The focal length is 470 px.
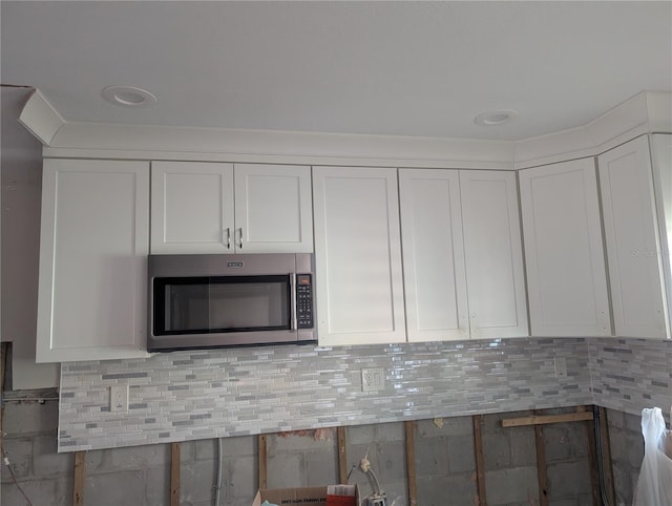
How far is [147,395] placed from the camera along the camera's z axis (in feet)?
6.90

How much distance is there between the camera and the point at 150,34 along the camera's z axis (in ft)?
4.32

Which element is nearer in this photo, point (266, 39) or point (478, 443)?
point (266, 39)

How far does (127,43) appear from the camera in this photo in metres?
1.36

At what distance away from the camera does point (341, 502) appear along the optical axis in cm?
183

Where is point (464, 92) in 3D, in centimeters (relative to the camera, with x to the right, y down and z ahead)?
(48, -59, 174)

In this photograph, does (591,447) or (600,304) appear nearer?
(600,304)

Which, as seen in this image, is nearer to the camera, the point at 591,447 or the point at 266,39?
the point at 266,39

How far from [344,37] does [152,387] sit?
168 centimetres

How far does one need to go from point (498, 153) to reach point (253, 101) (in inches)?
47.5

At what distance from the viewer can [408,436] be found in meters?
2.29

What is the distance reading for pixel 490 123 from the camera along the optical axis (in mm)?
2029

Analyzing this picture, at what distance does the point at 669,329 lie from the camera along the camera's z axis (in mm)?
1745

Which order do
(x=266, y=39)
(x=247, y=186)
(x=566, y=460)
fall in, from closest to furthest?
(x=266, y=39), (x=247, y=186), (x=566, y=460)

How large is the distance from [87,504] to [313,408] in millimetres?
1043

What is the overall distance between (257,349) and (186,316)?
466 millimetres

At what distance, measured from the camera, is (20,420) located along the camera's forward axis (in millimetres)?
2057

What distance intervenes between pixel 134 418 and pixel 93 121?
1.28 metres

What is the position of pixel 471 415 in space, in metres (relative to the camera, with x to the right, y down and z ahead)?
(0.69, 0.82, 2.38)

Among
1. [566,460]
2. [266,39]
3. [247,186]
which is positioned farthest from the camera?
[566,460]

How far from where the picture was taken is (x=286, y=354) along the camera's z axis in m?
2.24

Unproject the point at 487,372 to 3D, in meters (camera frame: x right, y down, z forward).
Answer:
(0.78, 0.62, 2.43)

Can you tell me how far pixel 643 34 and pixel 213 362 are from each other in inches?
80.0
